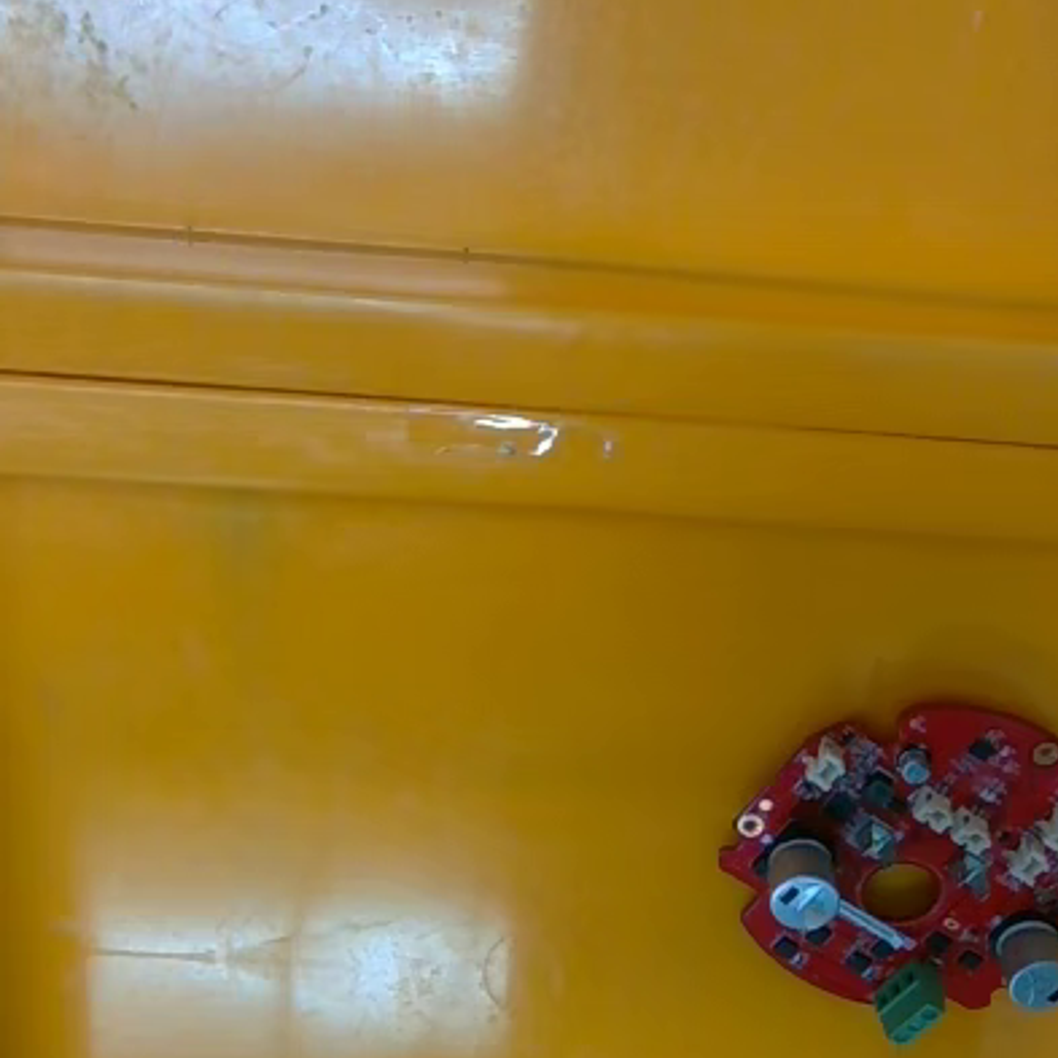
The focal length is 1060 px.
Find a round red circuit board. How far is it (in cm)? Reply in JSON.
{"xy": [994, 817], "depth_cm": 24.5}
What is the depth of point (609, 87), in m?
0.198
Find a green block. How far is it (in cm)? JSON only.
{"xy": [903, 1008], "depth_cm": 26.3}
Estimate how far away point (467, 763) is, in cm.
24.9
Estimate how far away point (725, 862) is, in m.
0.256
